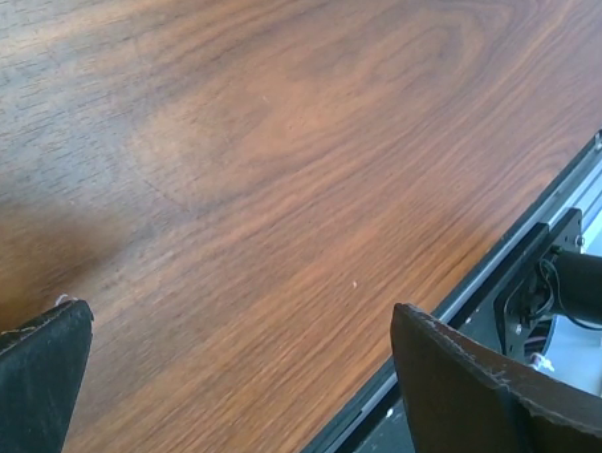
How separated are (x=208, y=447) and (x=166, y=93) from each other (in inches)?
6.12

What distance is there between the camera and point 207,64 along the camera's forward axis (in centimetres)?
19.8

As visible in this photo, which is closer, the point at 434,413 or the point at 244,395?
the point at 434,413

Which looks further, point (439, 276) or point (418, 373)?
point (439, 276)

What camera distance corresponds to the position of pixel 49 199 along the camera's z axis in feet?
0.527

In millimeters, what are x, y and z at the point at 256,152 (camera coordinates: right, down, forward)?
(-20, -32, 224)

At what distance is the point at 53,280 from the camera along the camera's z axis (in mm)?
166

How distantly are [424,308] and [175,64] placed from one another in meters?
0.253

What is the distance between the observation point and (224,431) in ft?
0.779

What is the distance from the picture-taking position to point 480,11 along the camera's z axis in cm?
35.6

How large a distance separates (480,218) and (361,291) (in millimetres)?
159

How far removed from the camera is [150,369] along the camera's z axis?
0.201 metres

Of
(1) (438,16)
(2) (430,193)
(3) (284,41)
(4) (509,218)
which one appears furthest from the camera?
(4) (509,218)

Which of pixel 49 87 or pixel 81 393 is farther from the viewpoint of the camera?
pixel 81 393

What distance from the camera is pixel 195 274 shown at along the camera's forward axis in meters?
0.210

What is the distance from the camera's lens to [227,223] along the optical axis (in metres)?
0.218

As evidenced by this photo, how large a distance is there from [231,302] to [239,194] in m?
0.048

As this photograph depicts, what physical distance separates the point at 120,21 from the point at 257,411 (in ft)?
0.605

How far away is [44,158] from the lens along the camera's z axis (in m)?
0.157

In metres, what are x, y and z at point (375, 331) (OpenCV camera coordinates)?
(0.046, 0.065, 0.323)

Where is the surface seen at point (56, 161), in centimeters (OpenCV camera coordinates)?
(-7.8, -2.1, 16.0)

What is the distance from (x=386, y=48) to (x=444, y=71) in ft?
0.223

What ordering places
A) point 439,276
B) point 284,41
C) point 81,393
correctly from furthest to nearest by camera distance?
point 439,276, point 284,41, point 81,393
